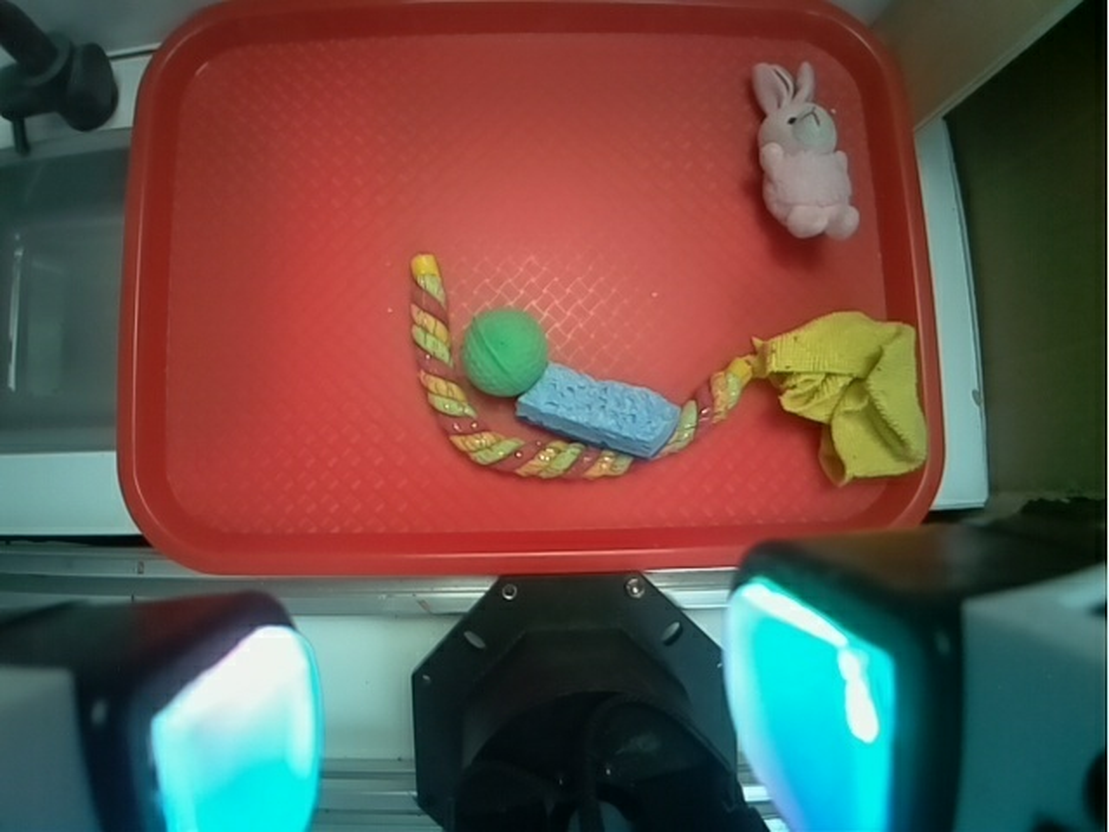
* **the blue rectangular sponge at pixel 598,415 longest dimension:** 6.9 cm.
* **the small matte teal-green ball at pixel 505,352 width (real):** 4.0 cm.
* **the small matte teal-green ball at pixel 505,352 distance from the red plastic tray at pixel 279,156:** 16.3 cm.
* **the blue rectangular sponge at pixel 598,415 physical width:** 3.0 cm.
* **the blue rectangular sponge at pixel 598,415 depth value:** 26.3 cm.
